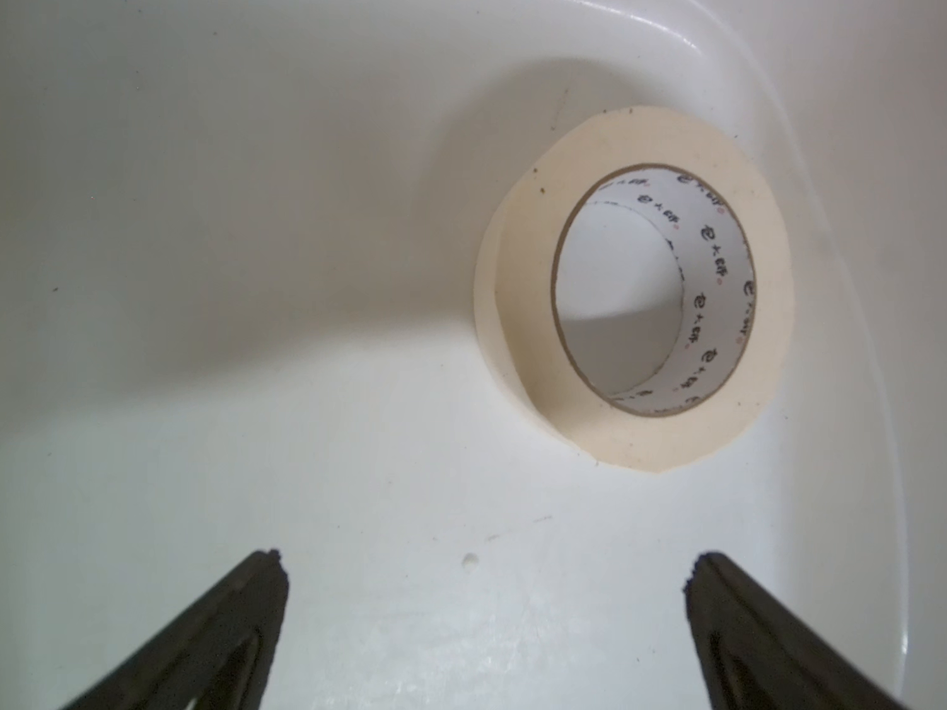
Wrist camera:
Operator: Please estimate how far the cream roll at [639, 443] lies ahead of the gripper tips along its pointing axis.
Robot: 5.0 centimeters
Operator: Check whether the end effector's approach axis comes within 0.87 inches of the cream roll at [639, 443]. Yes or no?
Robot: no
